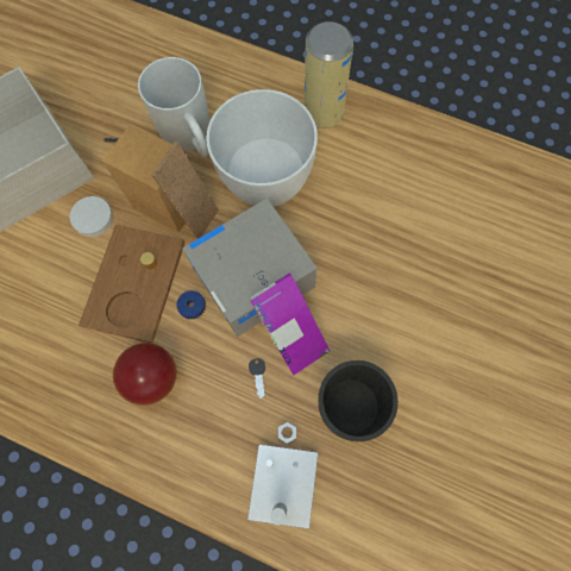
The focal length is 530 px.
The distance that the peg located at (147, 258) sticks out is 1.6 cm.
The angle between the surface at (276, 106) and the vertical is 4 deg.
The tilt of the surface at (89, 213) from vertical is 90 deg.
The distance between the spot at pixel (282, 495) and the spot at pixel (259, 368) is 13.7 cm.
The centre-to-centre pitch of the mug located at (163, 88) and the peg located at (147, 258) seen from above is 19.4 cm.
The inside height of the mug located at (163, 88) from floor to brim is 8.9 cm.
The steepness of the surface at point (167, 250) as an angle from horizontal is 0 deg.
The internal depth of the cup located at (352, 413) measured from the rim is 7.1 cm.
